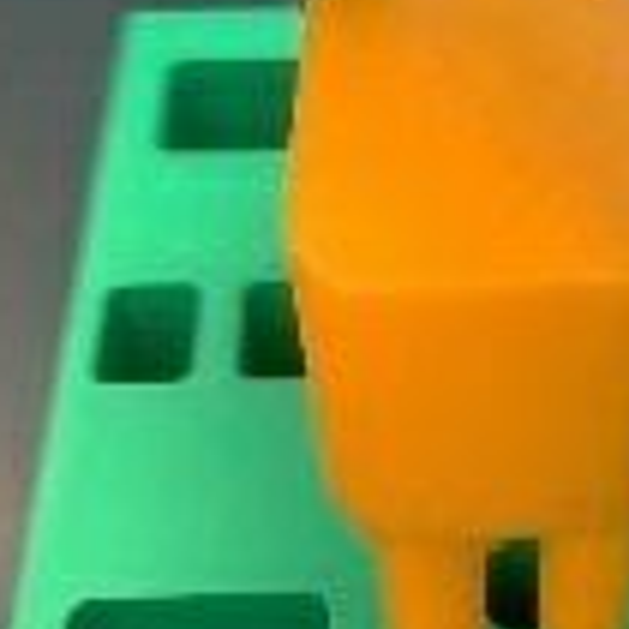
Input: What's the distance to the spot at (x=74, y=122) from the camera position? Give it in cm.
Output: 39.6
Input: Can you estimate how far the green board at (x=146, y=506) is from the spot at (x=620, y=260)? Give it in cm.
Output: 15.9
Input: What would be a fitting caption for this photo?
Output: An orange object with prongs in front of a green board with rectangular holes.
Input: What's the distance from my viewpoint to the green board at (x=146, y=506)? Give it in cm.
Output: 23.9
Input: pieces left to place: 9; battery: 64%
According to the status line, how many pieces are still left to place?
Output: 9 pieces
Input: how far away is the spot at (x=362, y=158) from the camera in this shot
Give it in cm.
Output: 12.5
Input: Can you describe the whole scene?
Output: A bright green board with rounded rectangular openings lies on a dull grey surface. A smooth orange object with rounded edges covers much of the right side, with prongs extending toward the bottom of the photo. The picture is slightly blurry.
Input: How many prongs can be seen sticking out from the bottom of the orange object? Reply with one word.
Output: Two
